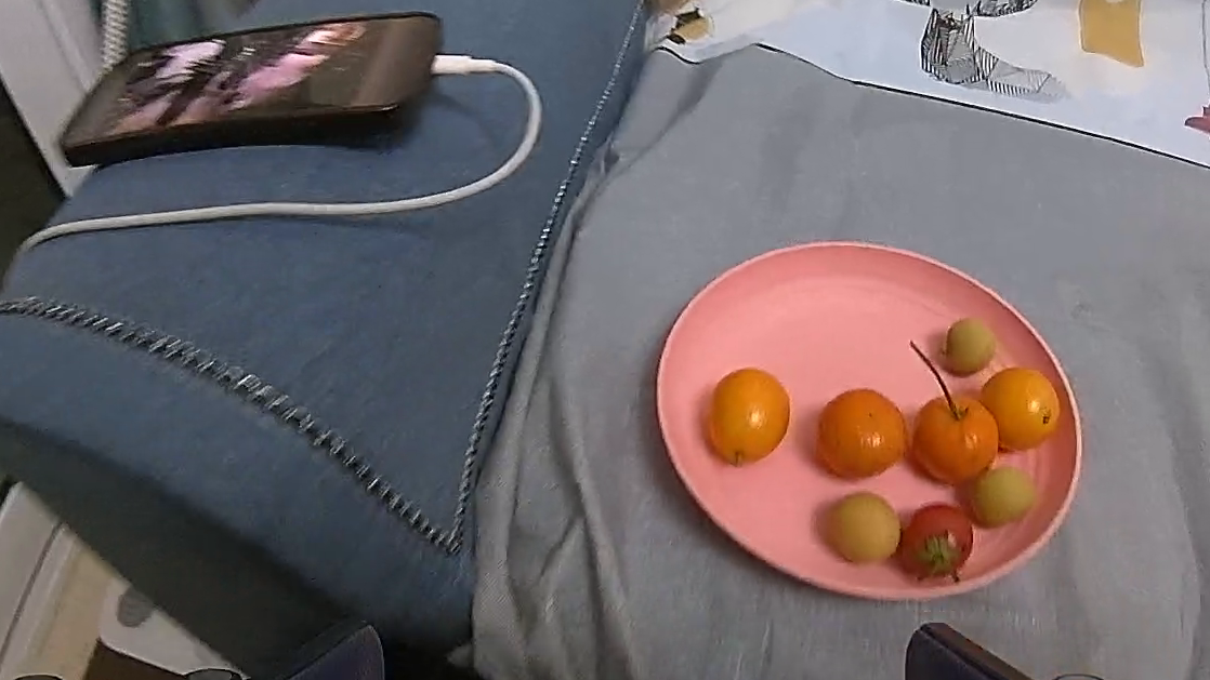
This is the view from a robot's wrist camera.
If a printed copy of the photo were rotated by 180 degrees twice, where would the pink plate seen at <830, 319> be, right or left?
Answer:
Right.
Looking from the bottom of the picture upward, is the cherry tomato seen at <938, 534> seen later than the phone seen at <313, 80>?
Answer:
No.
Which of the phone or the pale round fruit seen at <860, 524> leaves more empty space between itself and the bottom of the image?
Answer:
The phone.
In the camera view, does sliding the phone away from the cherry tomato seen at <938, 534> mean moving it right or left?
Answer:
Left.
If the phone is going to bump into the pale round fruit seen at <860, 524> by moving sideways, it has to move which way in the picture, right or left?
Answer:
Right.
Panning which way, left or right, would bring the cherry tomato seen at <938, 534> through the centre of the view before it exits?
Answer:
Right.
